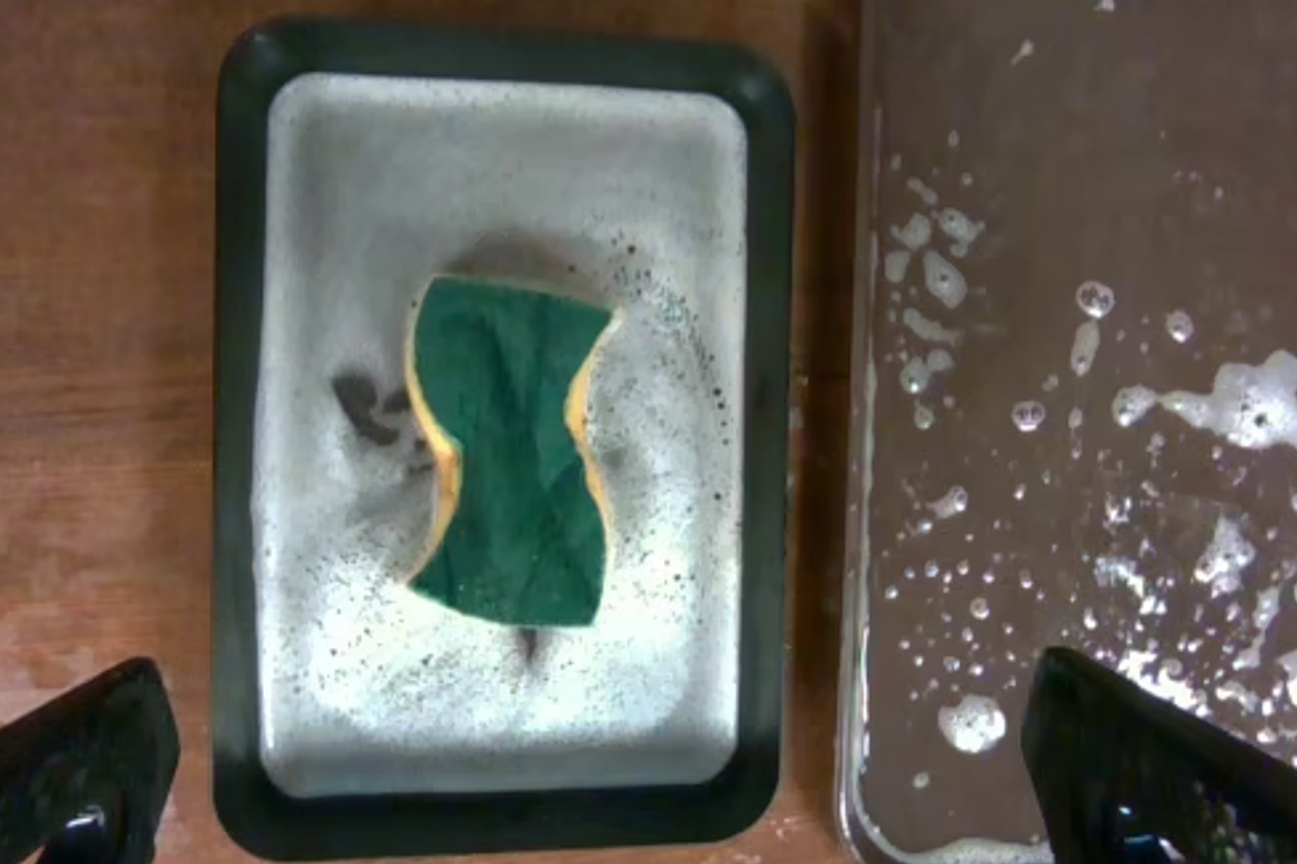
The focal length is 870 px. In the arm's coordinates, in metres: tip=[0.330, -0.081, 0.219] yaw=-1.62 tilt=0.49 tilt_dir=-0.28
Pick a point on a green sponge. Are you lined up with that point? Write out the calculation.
Green sponge: pixel (500, 338)
Spot straight below the gripper: (534, 508)
Error right in the picture ≈ -0.011 m
Error up in the picture ≈ 0.057 m
Picture right, in the arm's axes = (cos(yaw), sin(yaw)) = (cos(-1.62), sin(-1.62)) = (-0.049, -0.999)
Picture up, in the arm's axes = (-sin(yaw), cos(yaw)) = (0.999, -0.049)
Move = error right * picture right + error up * picture up = -0.011 * (-0.049, -0.999) + 0.057 * (0.999, -0.049) = (0.057, 0.008) m
Goal = tip + move = (0.330, -0.081) + (0.057, 0.008) = (0.387, -0.073) m
Distance to move = sqrt(0.057^2 + 0.008^2) = 0.058 m
Lined up (within 0.02 m)? 0.058 >= 0.02, so no
